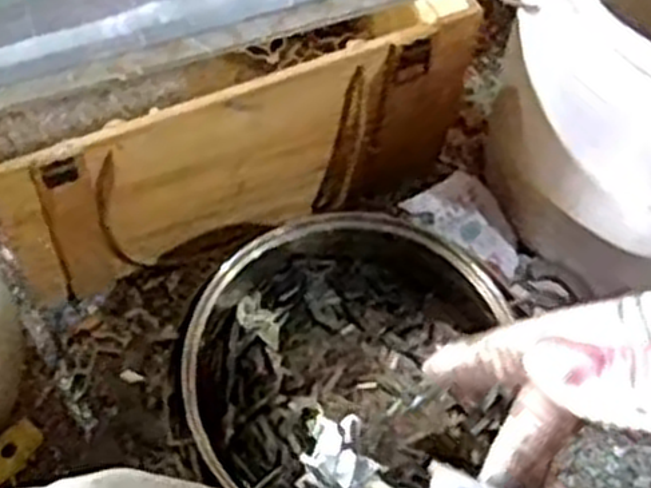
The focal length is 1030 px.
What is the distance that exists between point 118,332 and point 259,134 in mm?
221

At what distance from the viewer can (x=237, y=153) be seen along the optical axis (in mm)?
775

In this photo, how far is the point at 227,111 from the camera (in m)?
0.718

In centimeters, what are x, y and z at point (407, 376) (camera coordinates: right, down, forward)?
(5.7, 9.8, 79.8)

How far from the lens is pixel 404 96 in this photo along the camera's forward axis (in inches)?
31.05

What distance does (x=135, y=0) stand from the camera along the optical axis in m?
0.531

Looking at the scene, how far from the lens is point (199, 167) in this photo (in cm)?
77.1

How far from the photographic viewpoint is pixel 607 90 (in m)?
0.654

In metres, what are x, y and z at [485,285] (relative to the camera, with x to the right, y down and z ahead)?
(0.111, 0.029, 0.769)

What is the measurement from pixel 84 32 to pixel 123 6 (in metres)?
0.027

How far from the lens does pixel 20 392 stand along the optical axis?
2.674ft

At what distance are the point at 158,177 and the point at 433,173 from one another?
0.902 feet

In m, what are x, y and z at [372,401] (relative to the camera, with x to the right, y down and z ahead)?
(0.031, 0.118, 0.796)

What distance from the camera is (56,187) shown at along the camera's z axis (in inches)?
26.87

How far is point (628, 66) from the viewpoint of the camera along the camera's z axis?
62.5 centimetres
